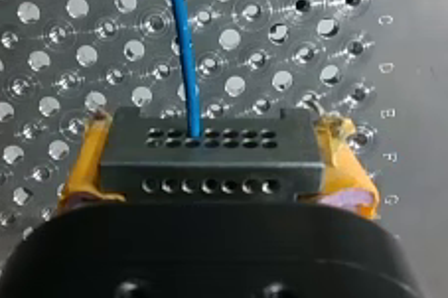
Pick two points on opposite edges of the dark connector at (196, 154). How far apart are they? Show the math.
Actual size ≈ 4.2 cm
Edges: (101, 153), (321, 156)
Size in the image = √((321 − 101)² + (156 − 153)²) = 220 px
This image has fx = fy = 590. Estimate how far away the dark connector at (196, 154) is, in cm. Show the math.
Depth = focal length × actual size / size in the image = 590 × 4.2 / 220 = 11.3 cm
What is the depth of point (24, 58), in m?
0.252
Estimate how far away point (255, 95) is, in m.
0.262
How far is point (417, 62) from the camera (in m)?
0.264
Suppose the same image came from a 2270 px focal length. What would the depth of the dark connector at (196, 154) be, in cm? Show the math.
Depth = focal length × actual size / size in the image = 2270 × 4.2 / 220 = 43.3 cm
